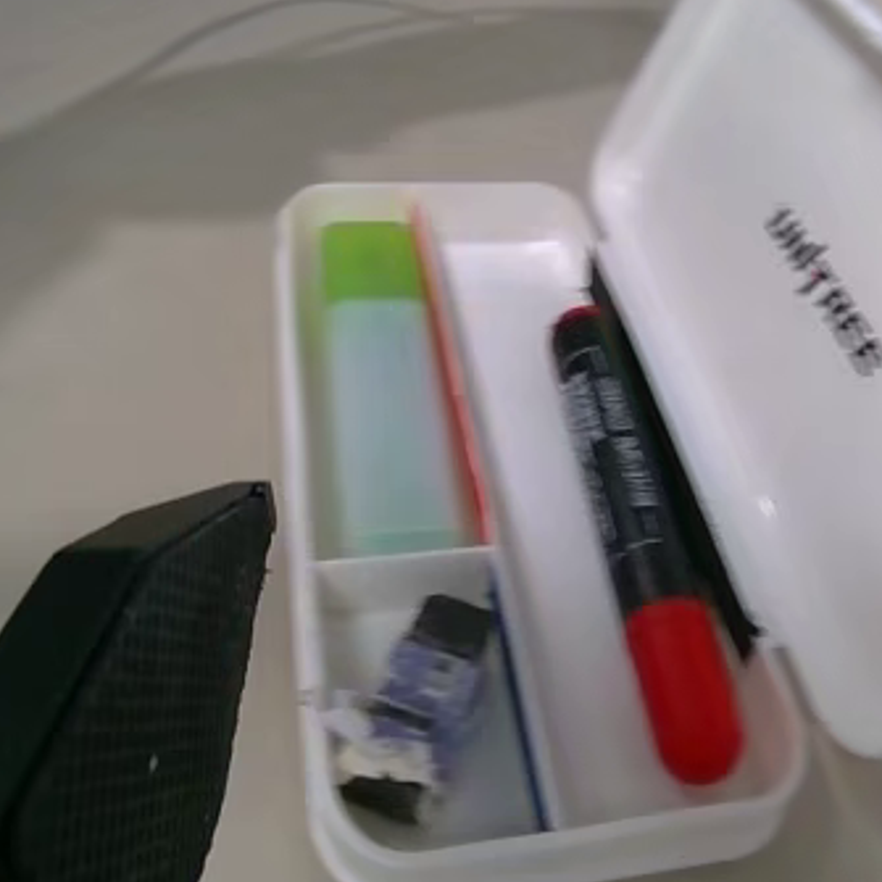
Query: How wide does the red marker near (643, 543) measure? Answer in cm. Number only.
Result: 1.5
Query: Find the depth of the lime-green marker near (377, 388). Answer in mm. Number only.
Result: 236
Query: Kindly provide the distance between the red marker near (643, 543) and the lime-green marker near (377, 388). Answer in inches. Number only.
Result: 2.8
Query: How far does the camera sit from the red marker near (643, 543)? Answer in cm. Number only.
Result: 20.5
